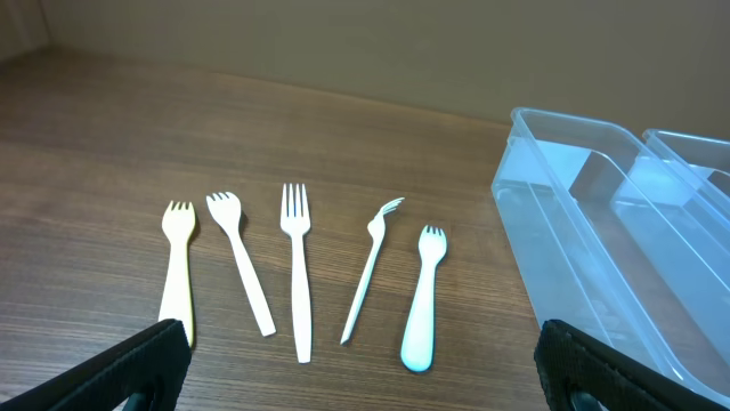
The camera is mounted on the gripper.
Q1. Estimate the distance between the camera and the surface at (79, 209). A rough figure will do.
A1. roughly 32 cm

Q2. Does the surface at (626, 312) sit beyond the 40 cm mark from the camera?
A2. no

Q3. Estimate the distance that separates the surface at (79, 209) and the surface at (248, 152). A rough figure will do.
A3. roughly 17 cm

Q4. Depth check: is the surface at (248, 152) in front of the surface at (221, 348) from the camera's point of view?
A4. no

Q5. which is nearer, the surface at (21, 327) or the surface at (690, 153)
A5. the surface at (21, 327)

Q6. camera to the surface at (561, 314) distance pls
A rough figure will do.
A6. roughly 27 cm

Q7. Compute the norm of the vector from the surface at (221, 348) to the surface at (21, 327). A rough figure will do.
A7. roughly 13 cm

